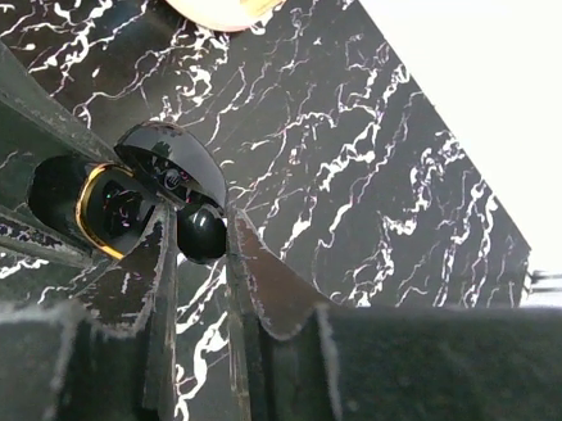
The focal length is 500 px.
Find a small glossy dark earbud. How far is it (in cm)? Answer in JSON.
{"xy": [199, 225], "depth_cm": 14.2}
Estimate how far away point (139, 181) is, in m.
0.15
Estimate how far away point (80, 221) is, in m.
0.13
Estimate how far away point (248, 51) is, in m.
0.56
